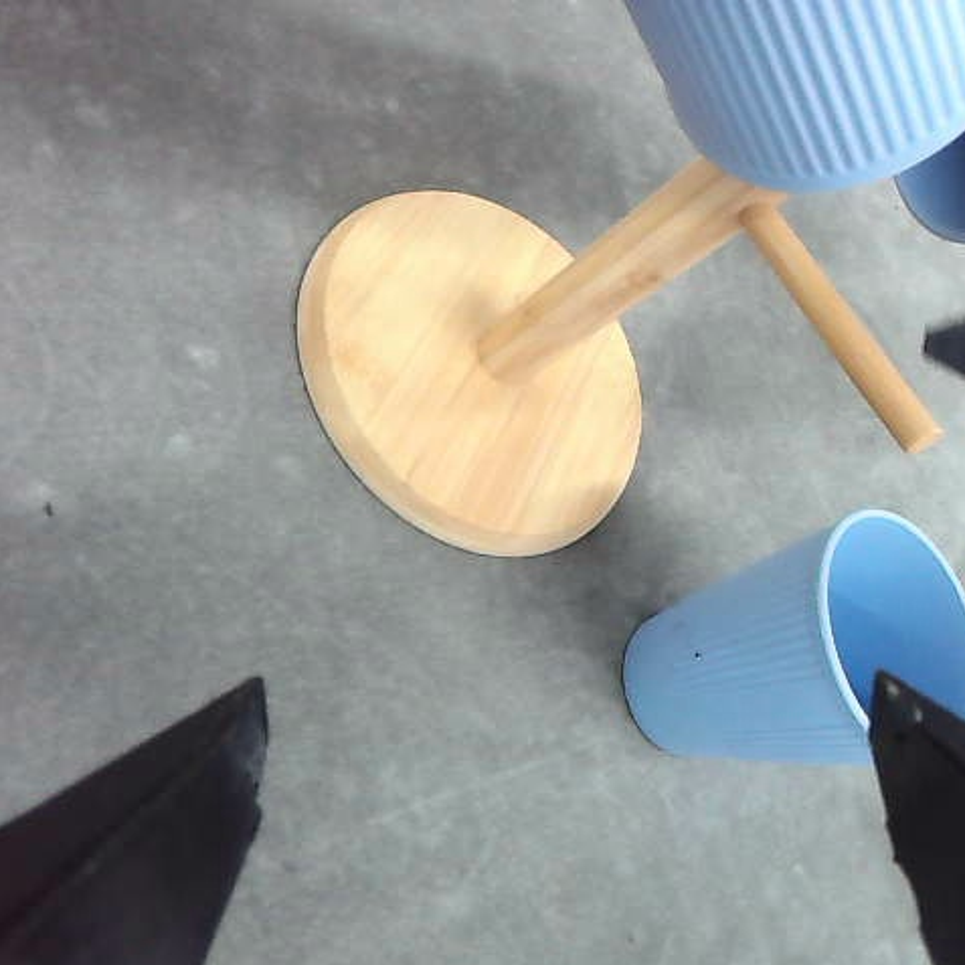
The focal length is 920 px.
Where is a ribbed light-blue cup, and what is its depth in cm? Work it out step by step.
Location: (757, 668)
Opposite edges: (767, 558), (833, 760)
Apparent size = √((833 - 767)² + (760 - 558)²) = 213 px
Physical size ≈ 6.6 cm
Depth = focal length · physical size / apparent size = 920 · 6.6 / 213 = 28.5 cm
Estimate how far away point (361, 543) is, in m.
0.314
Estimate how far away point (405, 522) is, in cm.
32.7
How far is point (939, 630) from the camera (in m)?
0.322
